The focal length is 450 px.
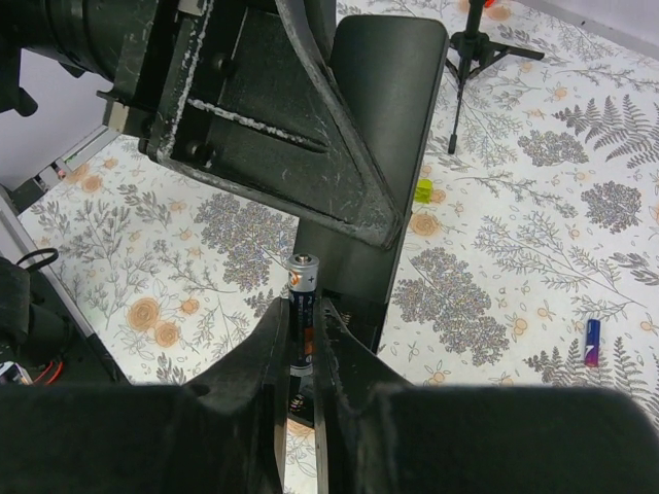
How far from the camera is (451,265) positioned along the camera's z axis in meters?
0.47

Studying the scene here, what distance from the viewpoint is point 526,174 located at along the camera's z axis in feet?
1.68

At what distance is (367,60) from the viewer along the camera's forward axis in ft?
0.49

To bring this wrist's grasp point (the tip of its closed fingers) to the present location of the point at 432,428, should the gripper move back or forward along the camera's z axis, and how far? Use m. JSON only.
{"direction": "back", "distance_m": 0.117}

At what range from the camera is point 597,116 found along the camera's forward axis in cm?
53.5

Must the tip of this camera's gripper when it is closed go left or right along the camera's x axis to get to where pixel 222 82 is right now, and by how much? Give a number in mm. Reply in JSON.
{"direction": "left", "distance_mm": 28}

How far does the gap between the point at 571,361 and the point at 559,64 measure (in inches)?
14.84

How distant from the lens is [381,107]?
0.15 metres

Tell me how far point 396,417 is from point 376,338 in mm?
130

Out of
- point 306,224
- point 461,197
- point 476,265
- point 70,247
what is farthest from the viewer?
point 70,247

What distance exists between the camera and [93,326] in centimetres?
49.6

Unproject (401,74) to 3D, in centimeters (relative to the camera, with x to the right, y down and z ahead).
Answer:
(2.3, -5.6, 14.6)

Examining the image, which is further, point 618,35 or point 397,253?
point 618,35

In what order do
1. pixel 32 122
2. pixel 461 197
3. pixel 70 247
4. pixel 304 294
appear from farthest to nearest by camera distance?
pixel 32 122, pixel 70 247, pixel 461 197, pixel 304 294

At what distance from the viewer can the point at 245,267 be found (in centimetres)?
50.4

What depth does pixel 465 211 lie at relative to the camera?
1.642ft

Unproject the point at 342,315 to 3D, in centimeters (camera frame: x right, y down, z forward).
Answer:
(0.4, 2.5, 16.0)

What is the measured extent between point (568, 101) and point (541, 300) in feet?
0.85

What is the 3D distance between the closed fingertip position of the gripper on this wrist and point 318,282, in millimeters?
15

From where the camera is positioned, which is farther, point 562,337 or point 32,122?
point 32,122

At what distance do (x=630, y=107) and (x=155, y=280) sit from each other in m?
0.59

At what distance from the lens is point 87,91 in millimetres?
654

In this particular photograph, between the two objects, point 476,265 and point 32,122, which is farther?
point 32,122

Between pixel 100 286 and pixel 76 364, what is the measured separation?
96 millimetres

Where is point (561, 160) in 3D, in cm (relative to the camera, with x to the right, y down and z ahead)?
(26.0, -9.8, 51.5)

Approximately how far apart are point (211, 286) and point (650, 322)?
0.44 metres

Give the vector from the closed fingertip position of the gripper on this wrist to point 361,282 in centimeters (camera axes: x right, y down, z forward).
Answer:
(2.1, -0.8, 0.8)
